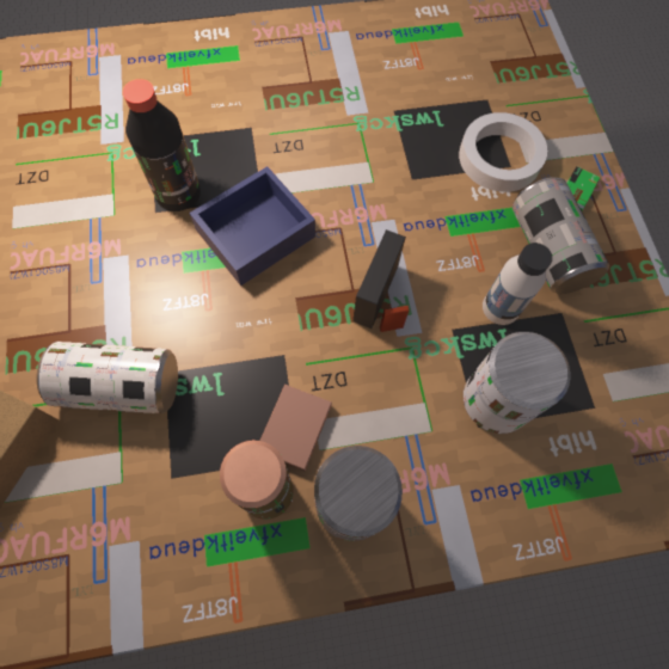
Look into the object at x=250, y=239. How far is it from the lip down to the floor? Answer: ~3.1 centimeters
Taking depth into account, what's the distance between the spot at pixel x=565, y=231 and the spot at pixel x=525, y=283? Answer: ~10.7 centimeters
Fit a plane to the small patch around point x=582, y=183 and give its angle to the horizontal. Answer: ~0 degrees
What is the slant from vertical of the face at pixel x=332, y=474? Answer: ~90 degrees
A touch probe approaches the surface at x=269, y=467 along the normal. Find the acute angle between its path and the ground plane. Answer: ~90 degrees
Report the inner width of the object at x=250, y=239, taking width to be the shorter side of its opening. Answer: ~8.1 centimeters
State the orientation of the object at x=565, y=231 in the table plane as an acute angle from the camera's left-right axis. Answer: ~74 degrees
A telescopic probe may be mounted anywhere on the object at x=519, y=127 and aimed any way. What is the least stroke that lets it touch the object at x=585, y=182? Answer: ~3.7 centimeters
